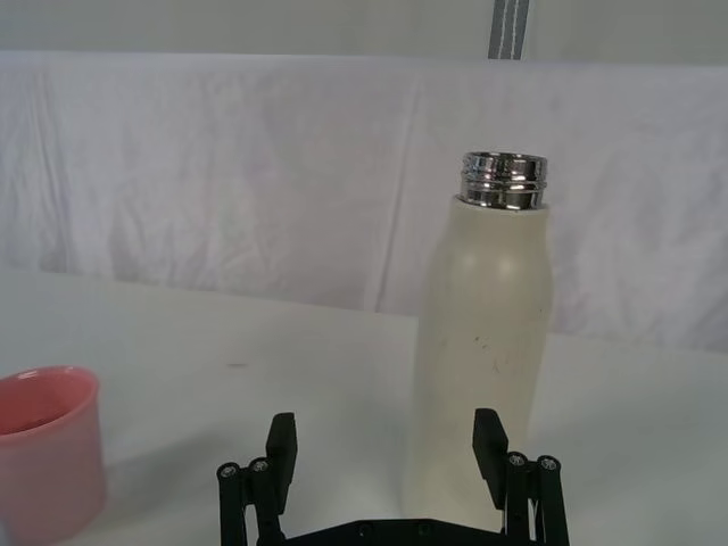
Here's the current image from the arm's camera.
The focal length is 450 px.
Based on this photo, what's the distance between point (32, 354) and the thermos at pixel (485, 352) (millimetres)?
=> 456 millimetres.
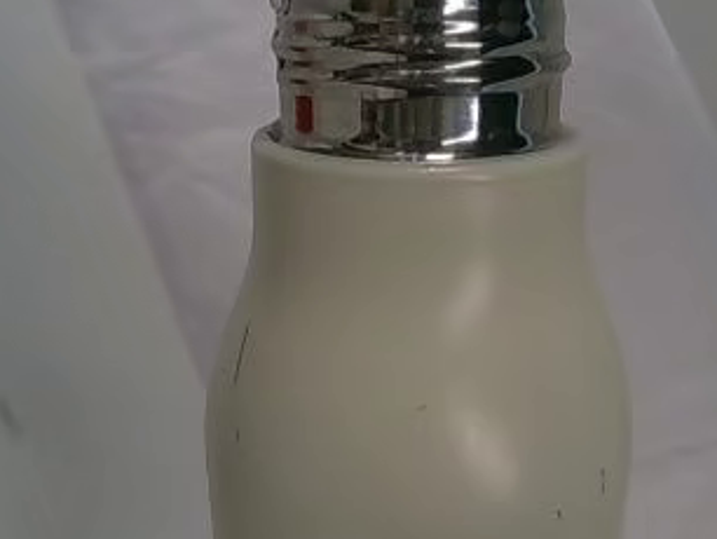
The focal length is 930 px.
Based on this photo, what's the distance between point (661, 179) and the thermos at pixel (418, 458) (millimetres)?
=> 410 millimetres.
